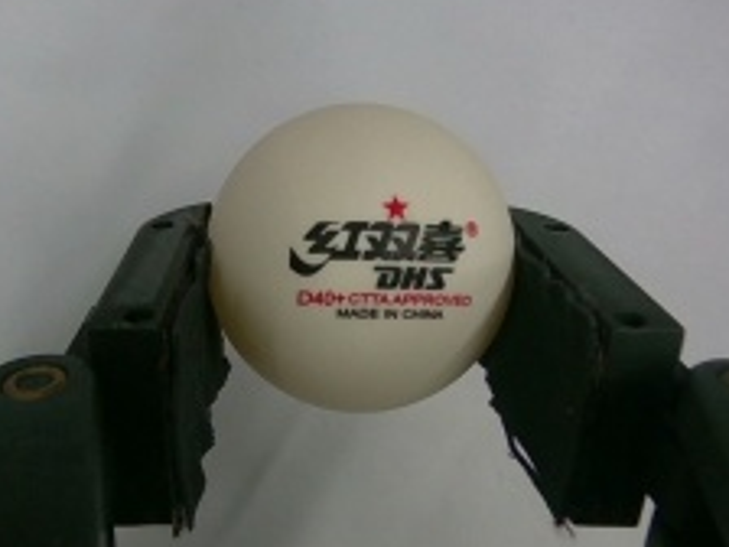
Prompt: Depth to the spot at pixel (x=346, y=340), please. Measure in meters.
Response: Roughly 0.072 m from the viewpoint.

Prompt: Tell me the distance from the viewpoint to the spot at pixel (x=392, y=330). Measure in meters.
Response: 0.073 m from the camera.

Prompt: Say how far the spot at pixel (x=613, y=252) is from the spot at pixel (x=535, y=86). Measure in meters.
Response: roughly 0.045 m

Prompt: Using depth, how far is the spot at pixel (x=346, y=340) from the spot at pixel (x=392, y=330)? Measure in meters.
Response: 0.005 m

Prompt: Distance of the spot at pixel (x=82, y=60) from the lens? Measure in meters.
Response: Close to 0.167 m.

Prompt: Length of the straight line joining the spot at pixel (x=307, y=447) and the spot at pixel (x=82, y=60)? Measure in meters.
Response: That's roughly 0.109 m.

